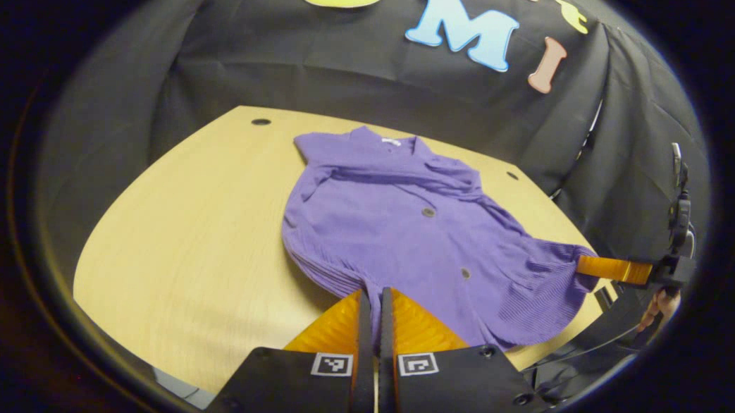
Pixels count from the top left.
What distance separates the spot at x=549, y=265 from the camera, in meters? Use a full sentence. Seen from the camera, the spot at x=549, y=265 lies at a depth of 0.297 meters.
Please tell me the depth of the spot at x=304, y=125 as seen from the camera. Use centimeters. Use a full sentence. Relative to the camera, the spot at x=304, y=125 sits at a depth of 60.7 centimeters.
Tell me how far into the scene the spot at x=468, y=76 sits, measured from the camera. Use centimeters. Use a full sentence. The range from the camera to the spot at x=468, y=76 is 59.0 centimeters.
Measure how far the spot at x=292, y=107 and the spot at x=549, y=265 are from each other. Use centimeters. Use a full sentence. From the spot at x=292, y=107 to the spot at x=549, y=265 it is 90.2 centimeters.
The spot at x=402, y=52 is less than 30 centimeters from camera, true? Nope.
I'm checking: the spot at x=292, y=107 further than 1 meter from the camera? Nope.
